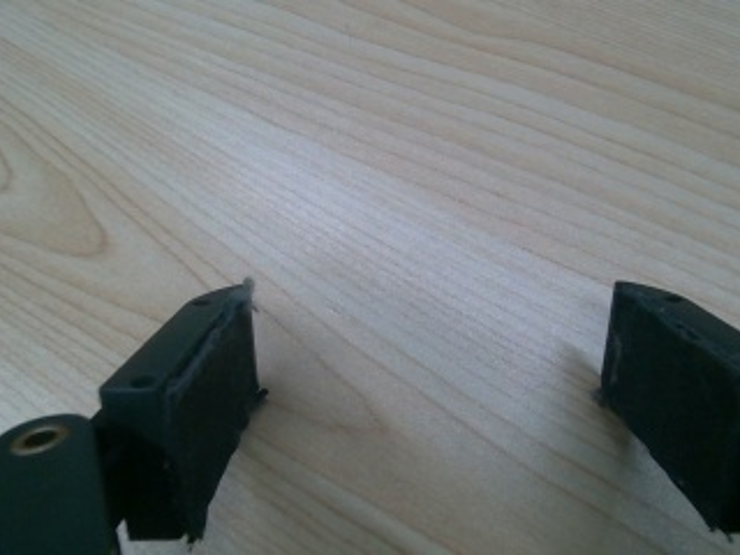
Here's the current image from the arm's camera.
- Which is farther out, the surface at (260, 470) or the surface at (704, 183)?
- I'd go with the surface at (704, 183).
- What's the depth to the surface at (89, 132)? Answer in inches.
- It's roughly 7.6 inches from the lens.
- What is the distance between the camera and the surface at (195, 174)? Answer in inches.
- It's roughly 7.1 inches from the lens.
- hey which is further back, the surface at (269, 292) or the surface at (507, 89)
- The surface at (507, 89) sits farther back.
